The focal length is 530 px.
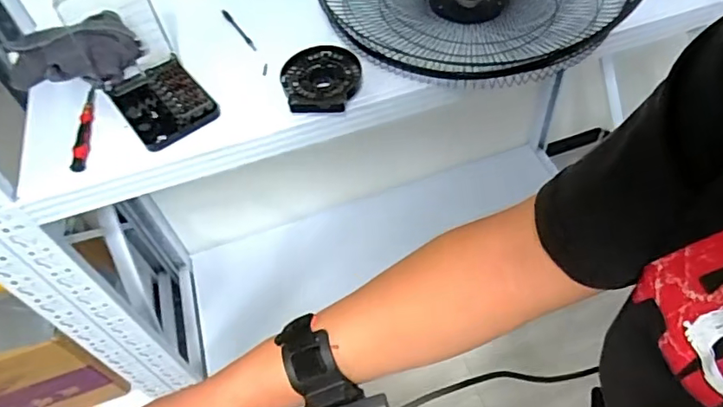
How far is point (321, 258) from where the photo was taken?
5.557 ft

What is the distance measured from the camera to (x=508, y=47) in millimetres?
784

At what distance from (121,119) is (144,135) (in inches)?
2.12

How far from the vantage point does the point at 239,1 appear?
4.091ft

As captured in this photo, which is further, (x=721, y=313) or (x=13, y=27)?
(x=13, y=27)

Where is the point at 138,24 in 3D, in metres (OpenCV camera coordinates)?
(-0.329, -0.266, 0.783)

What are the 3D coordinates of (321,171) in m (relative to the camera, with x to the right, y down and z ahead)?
(-0.109, -0.094, 1.499)

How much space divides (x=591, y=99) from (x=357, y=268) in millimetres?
929

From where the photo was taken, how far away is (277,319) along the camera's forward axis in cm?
165.3

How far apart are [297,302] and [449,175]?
61.9 cm

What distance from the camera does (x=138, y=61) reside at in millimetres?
804

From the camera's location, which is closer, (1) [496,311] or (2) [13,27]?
(1) [496,311]

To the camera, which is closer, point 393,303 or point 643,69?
point 393,303

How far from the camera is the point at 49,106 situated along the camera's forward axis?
81.9 cm

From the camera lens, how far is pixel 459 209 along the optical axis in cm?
179.4

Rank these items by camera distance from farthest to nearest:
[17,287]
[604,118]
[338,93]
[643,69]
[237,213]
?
[604,118], [237,213], [643,69], [17,287], [338,93]

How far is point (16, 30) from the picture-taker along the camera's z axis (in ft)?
2.969

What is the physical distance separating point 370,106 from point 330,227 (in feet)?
3.049

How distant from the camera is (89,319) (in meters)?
0.958

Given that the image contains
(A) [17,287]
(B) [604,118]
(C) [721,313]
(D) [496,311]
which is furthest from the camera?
(B) [604,118]

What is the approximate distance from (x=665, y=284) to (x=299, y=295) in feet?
4.722

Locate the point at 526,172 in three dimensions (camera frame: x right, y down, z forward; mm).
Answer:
(566, -107, 1775)

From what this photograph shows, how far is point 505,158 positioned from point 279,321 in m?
0.873
